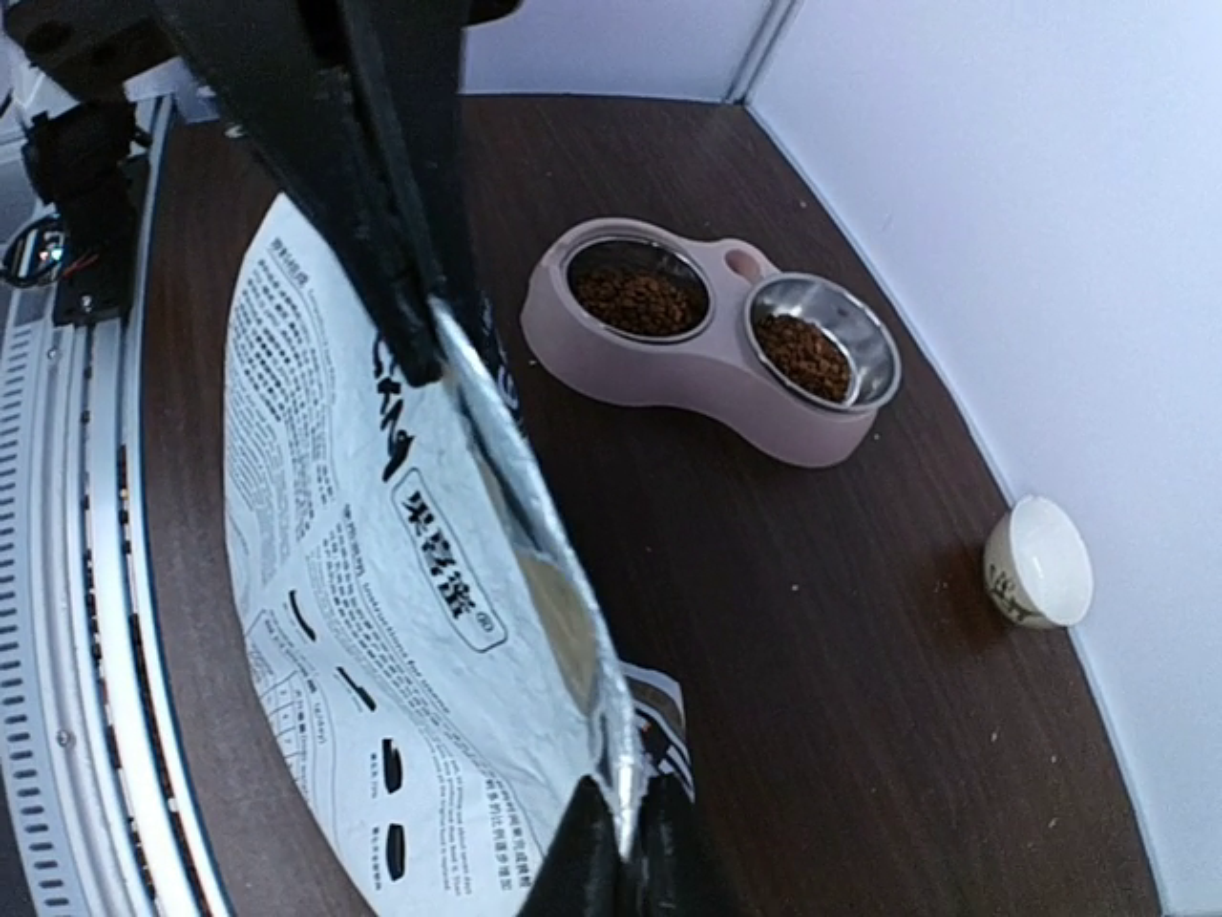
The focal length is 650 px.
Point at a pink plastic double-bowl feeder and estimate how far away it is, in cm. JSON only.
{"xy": [715, 371], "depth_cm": 46.5}
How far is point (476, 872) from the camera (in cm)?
14.2
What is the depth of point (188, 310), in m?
0.406
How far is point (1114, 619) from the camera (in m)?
0.490
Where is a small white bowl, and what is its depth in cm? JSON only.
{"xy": [1045, 554], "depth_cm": 49.5}
